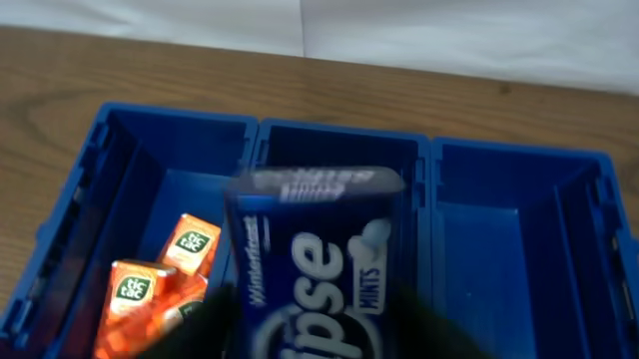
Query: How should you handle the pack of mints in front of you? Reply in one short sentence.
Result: Grip it gently but firmly by its sides so it isn't crushed or dropped.
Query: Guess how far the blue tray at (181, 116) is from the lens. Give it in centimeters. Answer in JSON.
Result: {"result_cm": 20.0}
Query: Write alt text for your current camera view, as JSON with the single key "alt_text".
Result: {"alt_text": "A blue pack of Eclipse Winterfrost mints above blue bins on a wooden table, with orange Tic Tac packs in the left bin."}
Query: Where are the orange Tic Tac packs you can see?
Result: In the left blue bin
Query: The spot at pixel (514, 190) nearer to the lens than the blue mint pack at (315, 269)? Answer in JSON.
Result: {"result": false}
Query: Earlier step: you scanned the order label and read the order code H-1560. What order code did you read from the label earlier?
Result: H-1560
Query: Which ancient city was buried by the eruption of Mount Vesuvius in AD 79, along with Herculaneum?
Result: Pompeii
